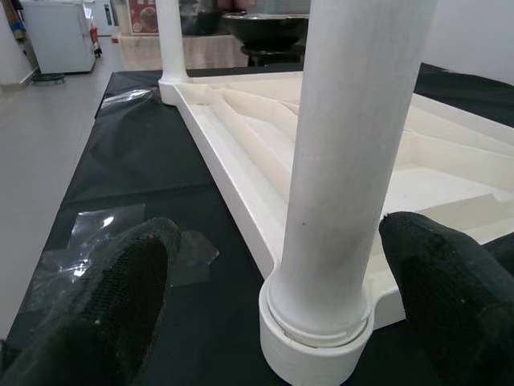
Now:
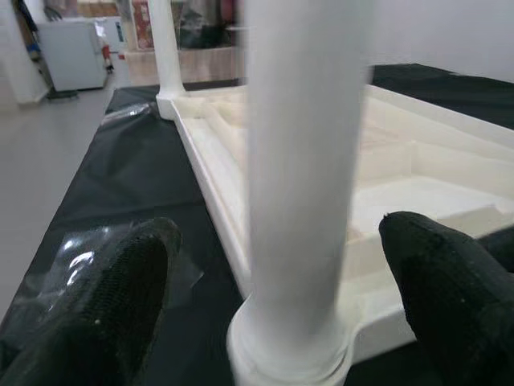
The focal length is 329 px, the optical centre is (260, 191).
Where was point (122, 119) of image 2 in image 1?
[123, 103]
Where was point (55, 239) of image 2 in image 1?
[68, 218]
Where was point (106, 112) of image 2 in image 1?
[104, 96]
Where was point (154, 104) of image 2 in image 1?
[156, 90]
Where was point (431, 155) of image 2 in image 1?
[432, 147]
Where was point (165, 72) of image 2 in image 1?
[168, 58]
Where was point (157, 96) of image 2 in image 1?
[160, 82]
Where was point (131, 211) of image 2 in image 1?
[141, 193]
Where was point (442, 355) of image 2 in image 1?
on the gripper
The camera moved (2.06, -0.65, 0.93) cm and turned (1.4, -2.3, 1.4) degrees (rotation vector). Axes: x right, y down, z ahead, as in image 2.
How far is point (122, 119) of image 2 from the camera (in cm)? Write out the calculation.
Same point in image 1: (123, 103)
Lens distortion: small
Without the rotation = (123, 103) rotated by (-1.4, 2.3, -1.4) degrees = (137, 116)
Parallax in x = 137 - 122 = 15 px
Pixels from centre = 137 - 260 = -123 px
Depth = (focal length * move right - pixels from centre * move ahead) / parallax = (329 * 2.06 - (-123) * 0.93) / 15 = (677.74 - (-114.39)) / 15 = 792.13 / 15 = 52.8 cm
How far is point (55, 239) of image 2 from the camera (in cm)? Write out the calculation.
Same point in image 1: (68, 218)
Lens distortion: small
Without the rotation = (68, 218) rotated by (-1.4, 2.3, -1.4) degrees = (86, 230)
Parallax in x = 86 - 55 = 31 px
Pixels from centre = 86 - 260 = -174 px
Depth = (focal length * move right - pixels from centre * move ahead) / parallax = (329 * 2.06 - (-174) * 0.93) / 31 = (677.74 - (-161.82)) / 31 = 839.56 / 31 = 27.1 cm
